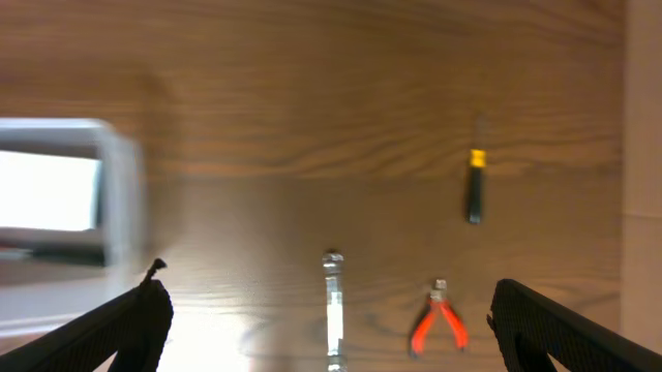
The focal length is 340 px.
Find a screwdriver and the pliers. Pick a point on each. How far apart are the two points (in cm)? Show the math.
Screwdriver: at (477, 160), depth ≈ 44.9 cm
Pliers: at (438, 305), depth ≈ 45.1 cm
Difference across the image ≈ 20.2 cm
Depth difference = 45.1 − 44.9 = 0.2 cm
Distance = √(difference across the image² + depth difference²) = √(20.2² + 0.2²) = 20.2 cm
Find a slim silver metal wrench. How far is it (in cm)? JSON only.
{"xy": [332, 259], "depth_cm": 43.0}
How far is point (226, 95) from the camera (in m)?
0.403
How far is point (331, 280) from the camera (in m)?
0.432
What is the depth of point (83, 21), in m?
0.374
